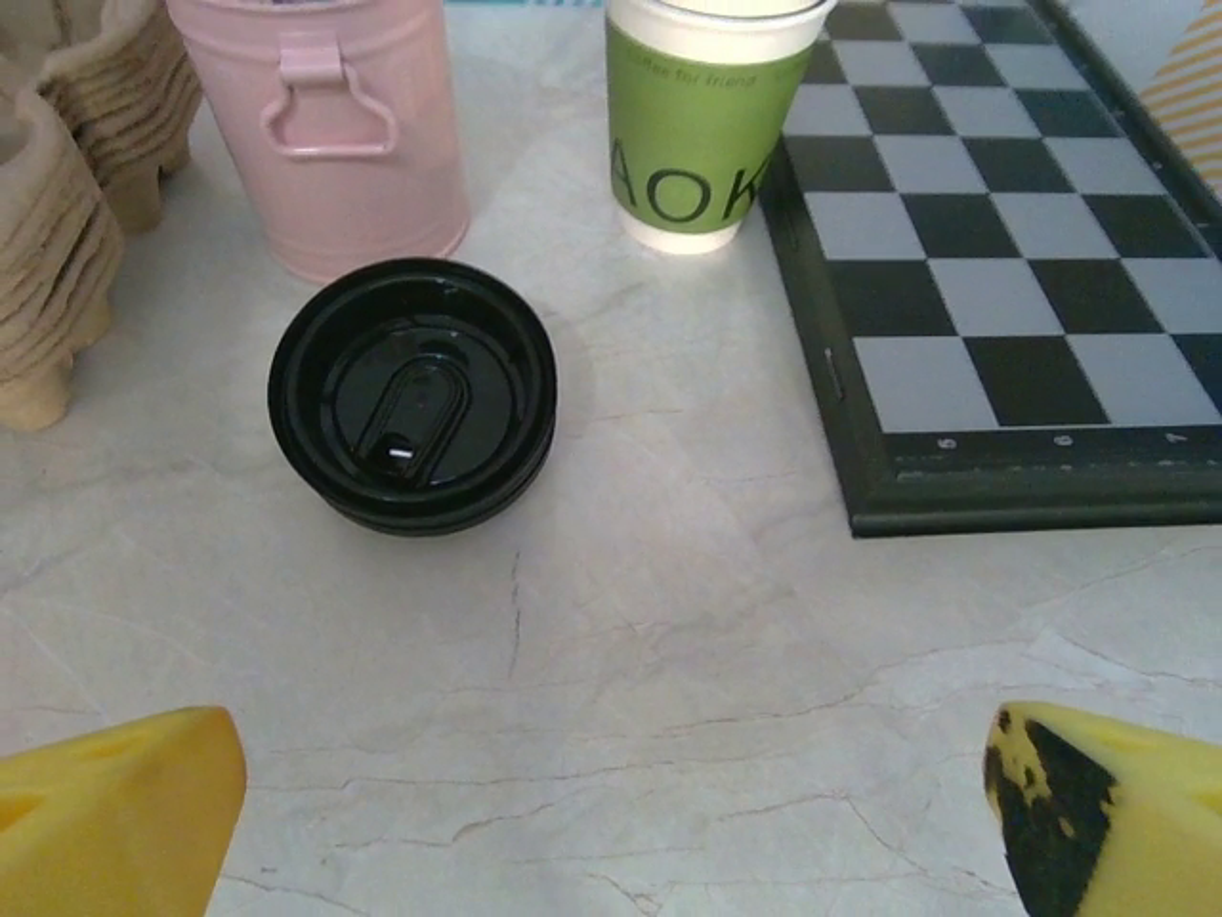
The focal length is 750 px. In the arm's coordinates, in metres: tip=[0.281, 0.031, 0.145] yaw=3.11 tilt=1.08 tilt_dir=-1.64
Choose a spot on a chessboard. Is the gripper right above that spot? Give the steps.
Chessboard: at (999, 243)
Spot straight below the gripper: (579, 878)
Error right in the image ≈ 0.162 m
Error up in the image ≈ 0.216 m
Image right, in the arm's axes = (cos(yaw), sin(yaw)) = (cos(3.11), sin(3.11)) = (-1.000, 0.032)
Image up, in the arm's axes = (-sin(yaw), cos(yaw)) = (-0.032, -1.000)
Move = error right × image right + error up × image up = 0.162 × (-1.000, 0.032) + 0.216 × (-0.032, -1.000) = (-0.169, -0.211) m
Target = tip + move = (0.281, 0.031) + (-0.169, -0.211) = (0.112, -0.180) m
Distance to move = √((-0.169)² + (-0.211)²) = 0.270 m
Lined up (within 0.02 m)? 0.270 ≥ 0.02, so no
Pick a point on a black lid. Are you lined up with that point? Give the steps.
Black lid: at (413, 373)
Spot straight below the gripper: (579, 878)
Error right in the image ≈ -0.061 m
Error up in the image ≈ 0.149 m
Image right, in the arm's axes = (cos(yaw), sin(yaw)) = (cos(3.11), sin(3.11)) = (-1.000, 0.032)
Image up, in the arm's axes = (-sin(yaw), cos(yaw)) = (-0.032, -1.000)
Move = error right × image right + error up × image up = -0.061 × (-1.000, 0.032) + 0.149 × (-0.032, -1.000) = (0.056, -0.151) m
Target = tip + move = (0.281, 0.031) + (0.056, -0.151) = (0.337, -0.120) m
Distance to move = √(0.056² + (-0.151)²) = 0.161 m
Lined up (within 0.02 m)? 0.161 ≥ 0.02, so no
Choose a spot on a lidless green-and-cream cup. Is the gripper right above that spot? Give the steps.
Lidless green-and-cream cup: at (701, 71)
Spot straight below the gripper: (579, 878)
Error right in the image ≈ 0.036 m
Error up in the image ≈ 0.236 m
Image right, in the arm's axes = (cos(yaw), sin(yaw)) = (cos(3.11), sin(3.11)) = (-1.000, 0.032)
Image up, in the arm's axes = (-sin(yaw), cos(yaw)) = (-0.032, -1.000)
Move = error right × image right + error up × image up = 0.036 × (-1.000, 0.032) + 0.236 × (-0.032, -1.000) = (-0.044, -0.235) m
Target = tip + move = (0.281, 0.031) + (-0.044, -0.235) = (0.237, -0.204) m
Distance to move = √((-0.044)² + (-0.235)²) = 0.239 m
Lined up (within 0.02 m)? 0.239 ≥ 0.02, so no
